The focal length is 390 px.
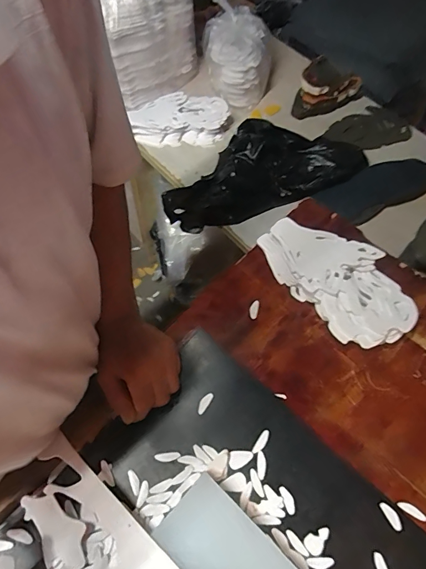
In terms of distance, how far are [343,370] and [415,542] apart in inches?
8.15

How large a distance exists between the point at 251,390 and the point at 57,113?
0.397 m

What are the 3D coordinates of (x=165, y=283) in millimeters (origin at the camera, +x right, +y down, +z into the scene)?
(-185, -3, 1528)

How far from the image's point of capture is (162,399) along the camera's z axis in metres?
0.488

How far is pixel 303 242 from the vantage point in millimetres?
606

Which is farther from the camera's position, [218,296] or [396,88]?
[396,88]

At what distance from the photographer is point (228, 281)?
24.53 inches

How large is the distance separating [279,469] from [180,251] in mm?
861

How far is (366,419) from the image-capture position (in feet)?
1.696

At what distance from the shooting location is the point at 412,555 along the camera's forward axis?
44.1cm

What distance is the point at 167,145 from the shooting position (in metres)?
0.951

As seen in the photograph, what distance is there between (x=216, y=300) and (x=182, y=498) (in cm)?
26.6

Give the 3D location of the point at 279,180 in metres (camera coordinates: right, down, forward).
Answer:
(0.145, -0.227, 0.855)

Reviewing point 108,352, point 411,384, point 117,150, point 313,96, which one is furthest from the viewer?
point 313,96

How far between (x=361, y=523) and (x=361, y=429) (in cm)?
10.6

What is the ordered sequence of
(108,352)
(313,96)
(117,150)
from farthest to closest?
(313,96), (108,352), (117,150)

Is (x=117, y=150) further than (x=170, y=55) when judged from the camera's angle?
No

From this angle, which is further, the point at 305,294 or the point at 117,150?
the point at 305,294

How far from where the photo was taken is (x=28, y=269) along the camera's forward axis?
275mm

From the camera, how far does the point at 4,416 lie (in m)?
0.315

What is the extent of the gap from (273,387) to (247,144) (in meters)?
0.582

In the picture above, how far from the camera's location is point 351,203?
90.0 centimetres

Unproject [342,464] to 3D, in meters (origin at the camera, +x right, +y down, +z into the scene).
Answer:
(0.163, 0.225, 0.491)
